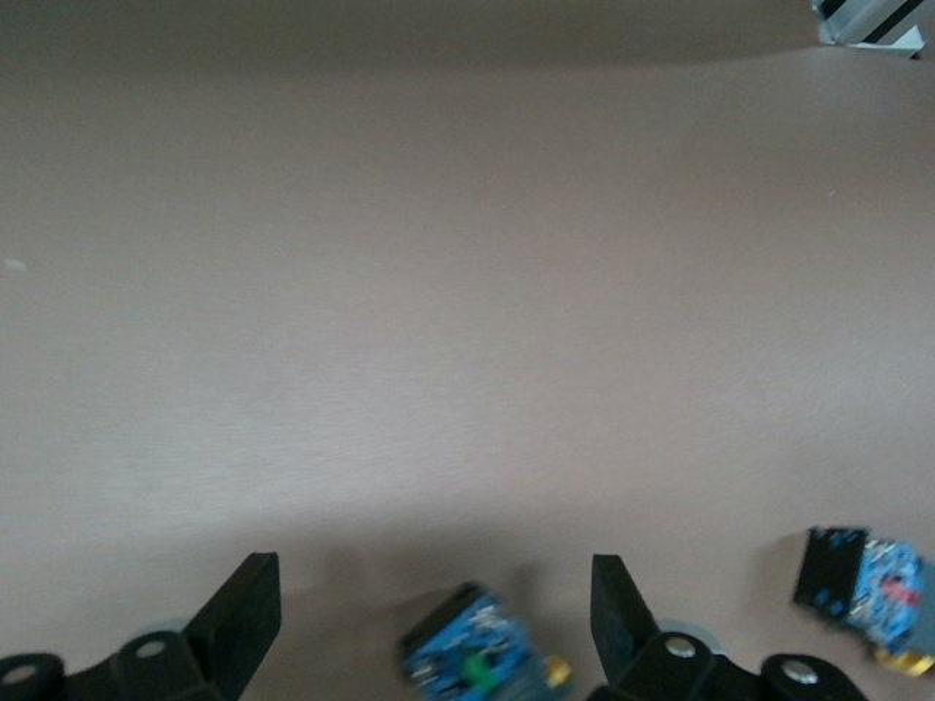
To line up with the red button at 900,592, the gripper must shift right.
Ignoring sideways offset, the red button at 900,592 is ahead of the fingertips along the gripper's pointing direction by 1.5 inches.
